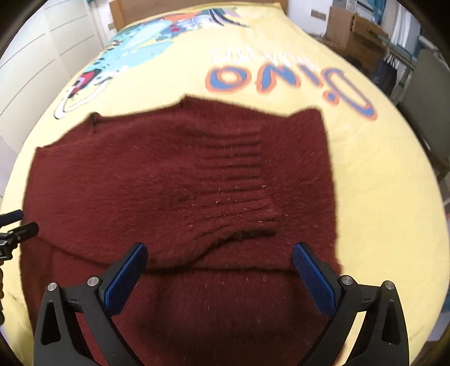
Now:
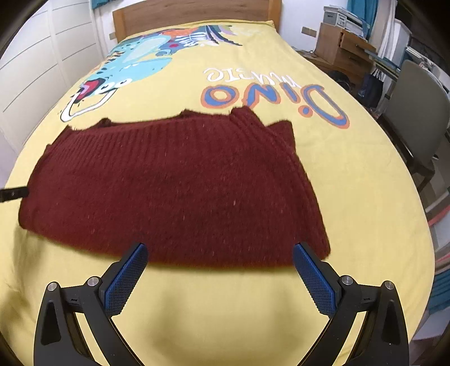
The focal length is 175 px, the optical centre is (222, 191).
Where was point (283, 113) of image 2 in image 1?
[306, 99]
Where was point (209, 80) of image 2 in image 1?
[214, 61]
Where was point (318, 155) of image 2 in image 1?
[350, 154]
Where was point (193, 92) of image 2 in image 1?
[196, 75]
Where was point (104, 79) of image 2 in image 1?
[100, 69]
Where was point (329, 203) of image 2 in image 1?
[364, 217]
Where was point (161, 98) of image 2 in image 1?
[159, 84]
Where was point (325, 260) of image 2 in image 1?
hidden
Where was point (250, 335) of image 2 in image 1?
out of view
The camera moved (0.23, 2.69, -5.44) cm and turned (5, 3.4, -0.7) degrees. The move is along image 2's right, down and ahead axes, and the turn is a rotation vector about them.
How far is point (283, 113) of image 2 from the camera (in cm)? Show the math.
Same point in image 1: (306, 99)
Lens distortion: too large to triangulate
Depth: about 29.5 cm
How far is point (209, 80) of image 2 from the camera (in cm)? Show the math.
Same point in image 1: (214, 61)
Lens distortion: too large to triangulate
Depth: about 37.9 cm
